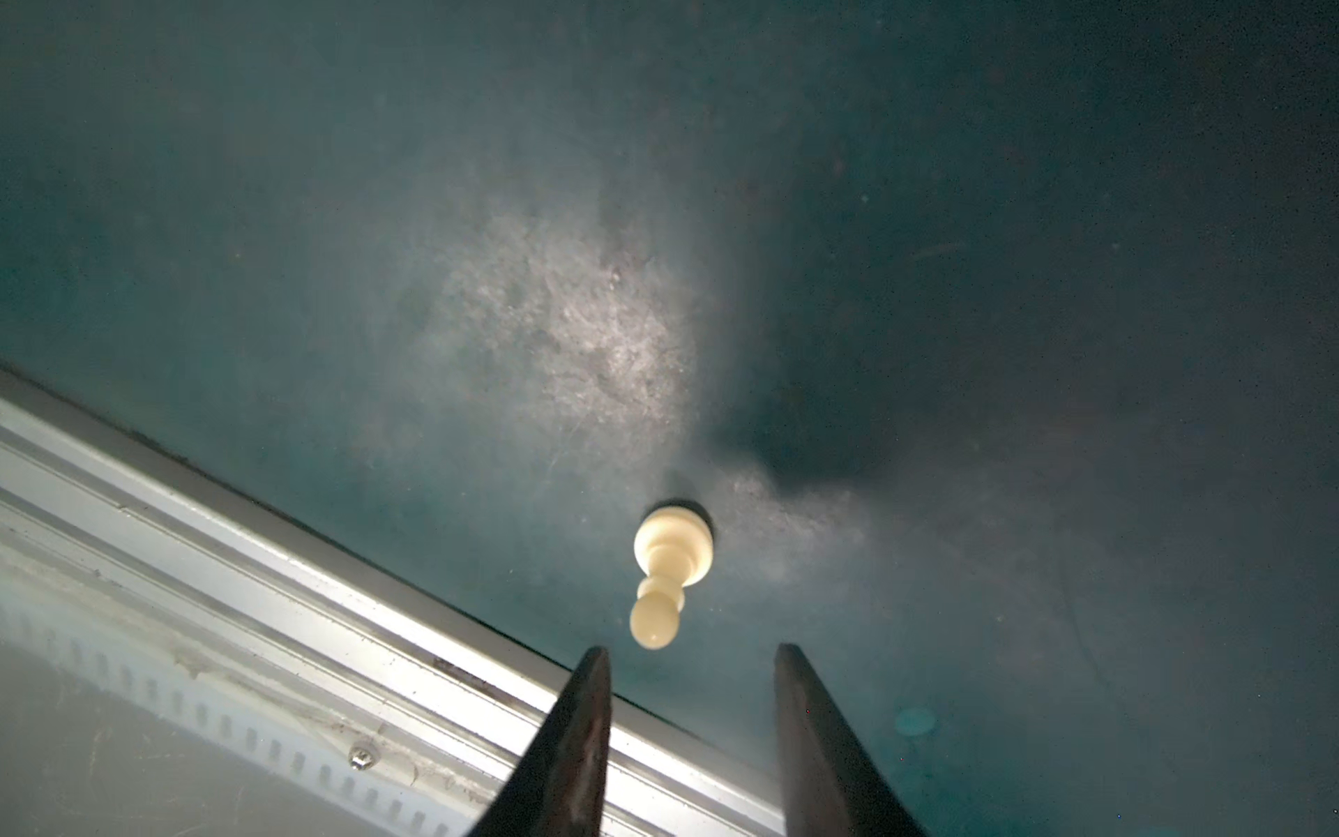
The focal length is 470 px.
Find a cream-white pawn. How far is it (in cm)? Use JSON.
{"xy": [671, 547], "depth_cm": 12.4}
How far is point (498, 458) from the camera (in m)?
0.135
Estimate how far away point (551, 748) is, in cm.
6.8
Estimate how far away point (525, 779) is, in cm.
6.3
